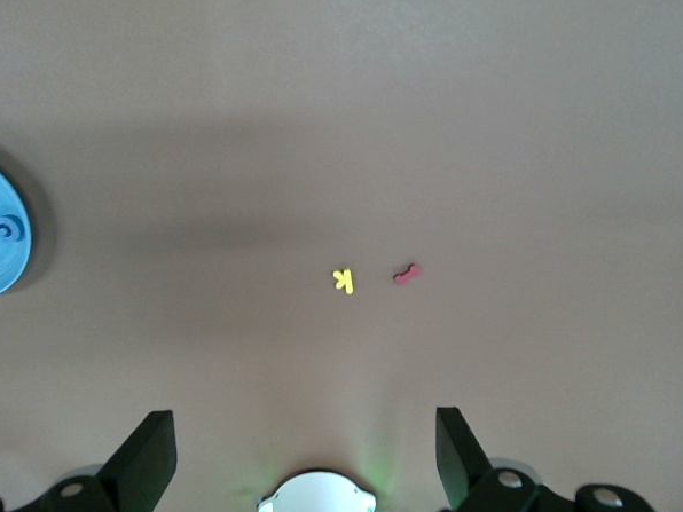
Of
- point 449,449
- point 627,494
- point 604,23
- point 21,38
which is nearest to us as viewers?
point 627,494

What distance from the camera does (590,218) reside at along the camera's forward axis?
1.854ft

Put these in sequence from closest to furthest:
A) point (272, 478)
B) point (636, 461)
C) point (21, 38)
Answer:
point (21, 38) < point (272, 478) < point (636, 461)

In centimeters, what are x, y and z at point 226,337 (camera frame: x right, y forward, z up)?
(-15.5, 59.2, -10.9)

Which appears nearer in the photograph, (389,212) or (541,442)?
(389,212)

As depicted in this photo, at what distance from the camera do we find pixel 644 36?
1.590ft

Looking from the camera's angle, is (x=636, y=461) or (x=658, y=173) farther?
(x=636, y=461)

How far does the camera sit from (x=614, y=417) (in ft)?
2.306

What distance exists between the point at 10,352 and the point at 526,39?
0.741 m

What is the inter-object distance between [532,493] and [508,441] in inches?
27.16

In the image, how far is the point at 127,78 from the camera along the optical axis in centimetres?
46.2

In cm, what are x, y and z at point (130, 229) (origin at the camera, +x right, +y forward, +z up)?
(-25.3, 52.5, 3.2)

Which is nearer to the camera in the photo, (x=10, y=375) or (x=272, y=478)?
(x=10, y=375)

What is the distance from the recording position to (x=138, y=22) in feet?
1.452

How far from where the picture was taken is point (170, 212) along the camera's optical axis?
20.49 inches

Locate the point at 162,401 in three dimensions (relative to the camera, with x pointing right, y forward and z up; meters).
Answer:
(-0.256, 0.625, -0.207)

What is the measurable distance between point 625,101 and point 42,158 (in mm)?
665

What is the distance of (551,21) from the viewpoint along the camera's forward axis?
1.548 ft

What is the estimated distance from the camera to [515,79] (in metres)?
0.493

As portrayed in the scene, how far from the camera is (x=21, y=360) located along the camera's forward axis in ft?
1.910

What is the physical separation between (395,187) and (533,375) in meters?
0.361

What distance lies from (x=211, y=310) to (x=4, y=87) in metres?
0.332

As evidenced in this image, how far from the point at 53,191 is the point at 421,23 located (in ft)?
1.477
